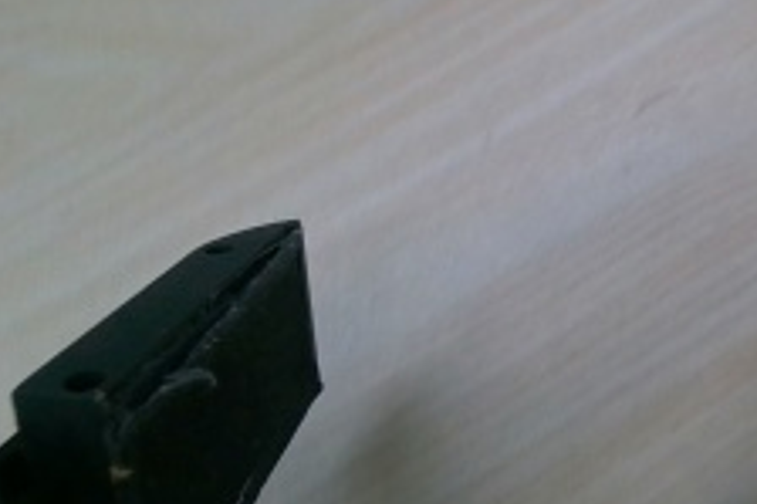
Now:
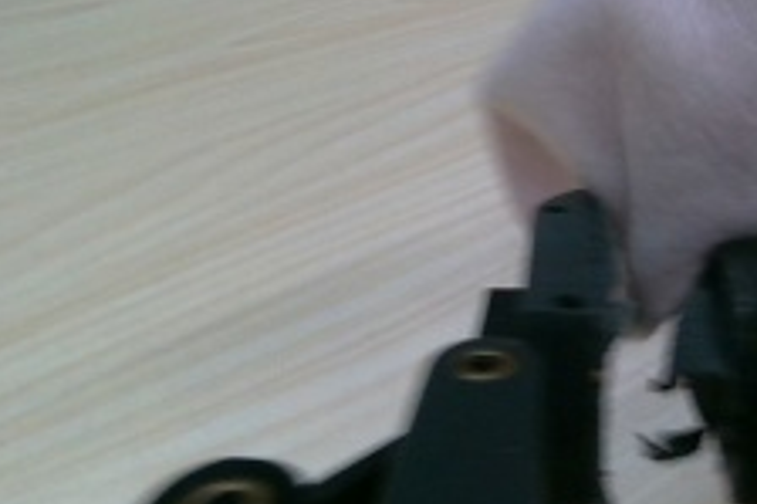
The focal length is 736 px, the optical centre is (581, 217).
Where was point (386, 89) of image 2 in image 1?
out of view
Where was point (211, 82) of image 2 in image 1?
out of view
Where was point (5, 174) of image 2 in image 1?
out of view
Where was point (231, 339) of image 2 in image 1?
out of view
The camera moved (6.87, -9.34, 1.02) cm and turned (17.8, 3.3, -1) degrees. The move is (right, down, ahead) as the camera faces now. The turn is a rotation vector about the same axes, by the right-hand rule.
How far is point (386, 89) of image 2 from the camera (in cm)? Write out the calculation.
Match in image 1: out of view, so can't triangulate
Depth ≈ 28.2 cm
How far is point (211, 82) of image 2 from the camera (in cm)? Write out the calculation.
Match in image 1: out of view, so can't triangulate
Depth ≈ 27.8 cm
